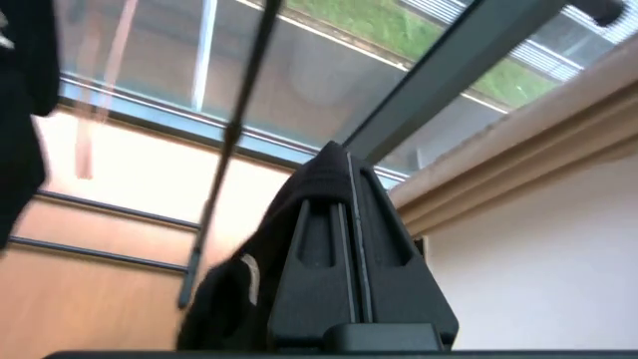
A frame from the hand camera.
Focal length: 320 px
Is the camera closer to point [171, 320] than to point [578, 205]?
No
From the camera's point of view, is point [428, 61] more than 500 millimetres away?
Yes
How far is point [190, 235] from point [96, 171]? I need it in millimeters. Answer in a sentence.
Measured point to point, point [190, 235] and point [96, 171] are 338 millimetres apart.
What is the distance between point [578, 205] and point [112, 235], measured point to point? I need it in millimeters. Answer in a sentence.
Point [578, 205] and point [112, 235] sit about 1192 millimetres from each other.
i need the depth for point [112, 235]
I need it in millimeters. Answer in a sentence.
Looking through the camera, point [112, 235] is about 937 millimetres away.
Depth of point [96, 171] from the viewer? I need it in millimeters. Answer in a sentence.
From the viewpoint of this photo, point [96, 171] is 960 millimetres away.
